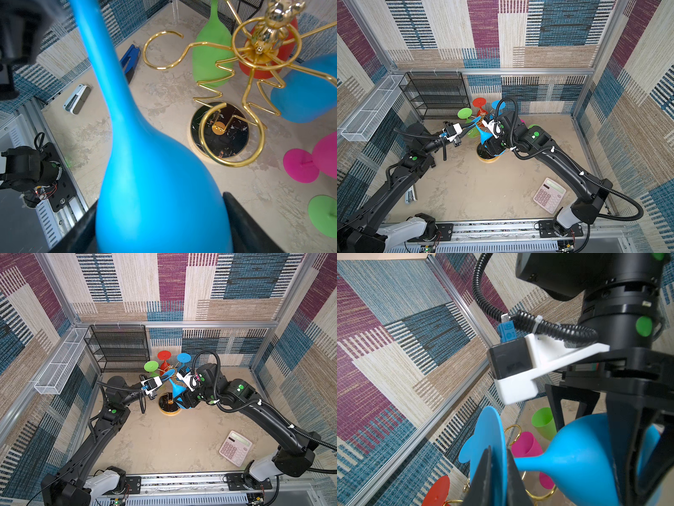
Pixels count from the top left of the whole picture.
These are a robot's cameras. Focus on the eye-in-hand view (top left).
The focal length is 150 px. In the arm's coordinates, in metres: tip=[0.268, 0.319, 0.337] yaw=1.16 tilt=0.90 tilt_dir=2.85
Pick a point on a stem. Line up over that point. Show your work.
Stem: pixel (98, 55)
Spot straight below the gripper: (183, 193)
Error right in the picture ≈ -0.014 m
Error up in the picture ≈ 0.050 m
Picture right, in the arm's axes = (cos(yaw), sin(yaw)) = (cos(1.16), sin(1.16)) = (0.399, 0.917)
Picture up, in the arm's axes = (-sin(yaw), cos(yaw)) = (-0.917, 0.399)
Move = error right × picture right + error up × picture up = -0.014 × (0.399, 0.917) + 0.050 × (-0.917, 0.399) = (-0.051, 0.007) m
New position = tip + move = (0.268, 0.319) + (-0.051, 0.007) = (0.217, 0.326) m
Length of the move = √((-0.051)² + 0.007²) = 0.051 m
Lined up before the move (within 0.02 m)? 0.051 ≥ 0.02, so no
